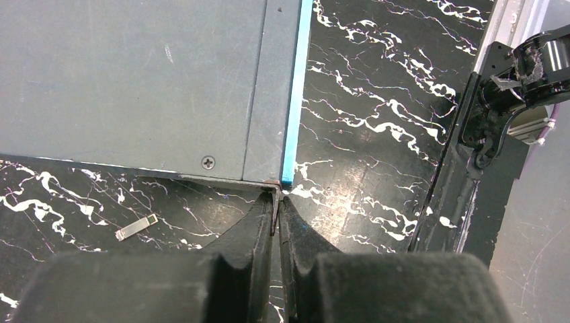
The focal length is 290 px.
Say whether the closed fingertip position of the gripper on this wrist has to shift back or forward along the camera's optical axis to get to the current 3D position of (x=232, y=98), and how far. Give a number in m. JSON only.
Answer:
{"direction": "back", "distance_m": 0.030}

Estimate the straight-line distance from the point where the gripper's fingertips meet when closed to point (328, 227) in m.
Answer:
0.30

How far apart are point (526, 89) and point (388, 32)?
0.722 feet

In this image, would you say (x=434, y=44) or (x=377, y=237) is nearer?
(x=377, y=237)

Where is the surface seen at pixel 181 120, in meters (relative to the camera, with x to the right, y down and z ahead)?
(-0.040, -0.018, 0.118)

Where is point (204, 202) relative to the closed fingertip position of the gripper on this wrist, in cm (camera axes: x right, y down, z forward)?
(-10.7, 3.8, 27.1)

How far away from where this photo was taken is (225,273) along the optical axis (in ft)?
0.14

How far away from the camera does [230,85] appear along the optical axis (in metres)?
0.12

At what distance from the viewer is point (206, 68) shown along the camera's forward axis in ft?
0.40

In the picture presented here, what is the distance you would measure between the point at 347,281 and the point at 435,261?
11mm

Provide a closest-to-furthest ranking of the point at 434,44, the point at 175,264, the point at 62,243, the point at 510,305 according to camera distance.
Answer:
1. the point at 175,264
2. the point at 62,243
3. the point at 510,305
4. the point at 434,44

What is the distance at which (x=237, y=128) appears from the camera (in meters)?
0.12

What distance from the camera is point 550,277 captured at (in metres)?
0.44

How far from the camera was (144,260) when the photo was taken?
0.109 feet

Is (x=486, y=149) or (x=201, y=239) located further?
(x=486, y=149)

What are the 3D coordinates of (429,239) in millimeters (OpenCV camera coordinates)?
(228, 115, 440)

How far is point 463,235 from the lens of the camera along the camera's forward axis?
1.456 ft

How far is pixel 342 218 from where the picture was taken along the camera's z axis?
43.3 centimetres

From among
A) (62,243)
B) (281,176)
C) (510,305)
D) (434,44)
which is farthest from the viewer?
(434,44)

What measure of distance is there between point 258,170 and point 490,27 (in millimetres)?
604

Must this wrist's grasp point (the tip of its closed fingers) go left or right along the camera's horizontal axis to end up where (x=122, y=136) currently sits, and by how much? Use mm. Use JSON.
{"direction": "left", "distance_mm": 61}

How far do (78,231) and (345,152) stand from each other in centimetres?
40.1

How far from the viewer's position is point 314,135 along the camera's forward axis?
0.45m

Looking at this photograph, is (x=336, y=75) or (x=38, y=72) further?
(x=336, y=75)

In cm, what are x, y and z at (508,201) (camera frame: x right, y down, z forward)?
(36.6, 6.0, 45.9)

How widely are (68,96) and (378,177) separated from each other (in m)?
0.41

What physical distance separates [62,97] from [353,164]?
0.39 meters
